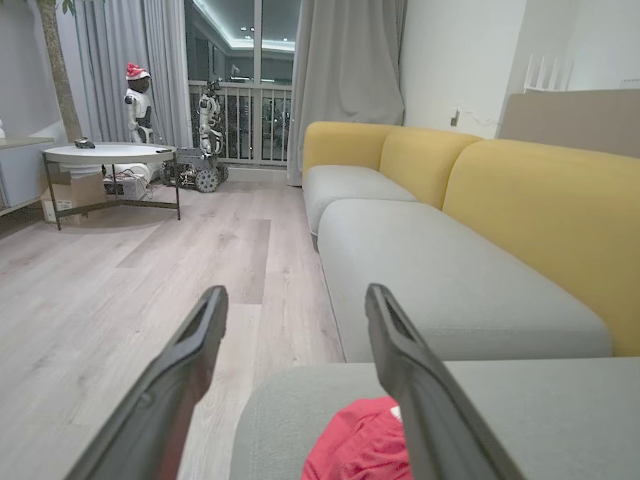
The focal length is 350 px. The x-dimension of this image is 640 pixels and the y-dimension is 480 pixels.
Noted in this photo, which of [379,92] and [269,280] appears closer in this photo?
[269,280]

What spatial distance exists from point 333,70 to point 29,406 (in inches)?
129.04

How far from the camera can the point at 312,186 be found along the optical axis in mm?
2233

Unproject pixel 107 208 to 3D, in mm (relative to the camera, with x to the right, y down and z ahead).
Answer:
(-1524, -225, 2414)

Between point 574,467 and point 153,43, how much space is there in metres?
3.834

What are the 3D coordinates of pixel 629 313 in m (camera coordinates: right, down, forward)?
(0.692, 0.165, 0.822)

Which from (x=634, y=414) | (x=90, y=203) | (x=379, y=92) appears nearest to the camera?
(x=634, y=414)

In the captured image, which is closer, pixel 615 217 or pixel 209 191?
pixel 615 217

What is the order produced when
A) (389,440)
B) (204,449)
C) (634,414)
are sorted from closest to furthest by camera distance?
(389,440)
(634,414)
(204,449)

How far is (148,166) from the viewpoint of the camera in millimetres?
3058

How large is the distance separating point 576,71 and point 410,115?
1.411 metres

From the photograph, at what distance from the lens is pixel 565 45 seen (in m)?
1.761

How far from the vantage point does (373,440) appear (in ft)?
1.058

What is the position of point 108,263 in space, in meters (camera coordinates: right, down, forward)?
(-1.022, 0.118, 1.625)

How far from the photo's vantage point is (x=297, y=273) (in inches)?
66.55

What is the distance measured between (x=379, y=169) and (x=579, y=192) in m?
1.885

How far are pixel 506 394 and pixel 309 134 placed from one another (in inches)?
102.17

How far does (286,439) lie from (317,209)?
146.5cm

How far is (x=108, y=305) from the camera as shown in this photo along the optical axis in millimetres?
1299

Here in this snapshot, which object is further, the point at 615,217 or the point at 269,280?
the point at 269,280

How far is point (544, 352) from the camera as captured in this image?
0.766 metres

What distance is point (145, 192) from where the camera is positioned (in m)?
2.891

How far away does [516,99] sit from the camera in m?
1.720
